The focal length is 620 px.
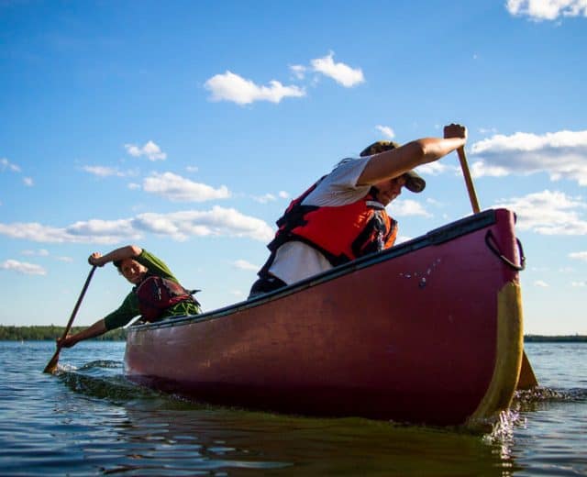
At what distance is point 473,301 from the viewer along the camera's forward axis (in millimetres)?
3039

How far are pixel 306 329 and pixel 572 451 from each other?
1523 millimetres

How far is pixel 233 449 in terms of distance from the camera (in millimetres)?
2984

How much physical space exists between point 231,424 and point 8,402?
8.31 ft

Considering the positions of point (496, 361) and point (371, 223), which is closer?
point (496, 361)

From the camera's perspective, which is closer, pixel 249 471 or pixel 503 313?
pixel 249 471

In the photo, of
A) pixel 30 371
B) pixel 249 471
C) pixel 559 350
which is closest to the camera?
pixel 249 471

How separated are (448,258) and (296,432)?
1.25 meters

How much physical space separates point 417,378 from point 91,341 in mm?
60560

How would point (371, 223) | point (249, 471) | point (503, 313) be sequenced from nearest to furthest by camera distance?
point (249, 471) → point (503, 313) → point (371, 223)

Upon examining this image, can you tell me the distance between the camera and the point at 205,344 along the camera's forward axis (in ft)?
15.4

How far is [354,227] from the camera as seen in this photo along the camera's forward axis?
13.6 ft

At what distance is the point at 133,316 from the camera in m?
7.23

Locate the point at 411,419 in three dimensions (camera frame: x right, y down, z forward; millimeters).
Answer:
(636, 978, 3352)

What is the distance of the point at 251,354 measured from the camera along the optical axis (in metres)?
4.10

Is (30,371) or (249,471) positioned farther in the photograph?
(30,371)

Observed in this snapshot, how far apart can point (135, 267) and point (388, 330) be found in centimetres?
445

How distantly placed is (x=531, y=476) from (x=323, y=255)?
2.05 m

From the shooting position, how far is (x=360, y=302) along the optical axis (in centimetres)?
341

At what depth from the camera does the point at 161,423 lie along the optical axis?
395cm

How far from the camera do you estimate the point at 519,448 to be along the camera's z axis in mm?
3123

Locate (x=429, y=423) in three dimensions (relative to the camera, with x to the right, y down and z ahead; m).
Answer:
(0.72, 0.98, 3.29)

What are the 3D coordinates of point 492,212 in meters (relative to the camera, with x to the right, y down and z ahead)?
(0.96, -0.13, 2.99)
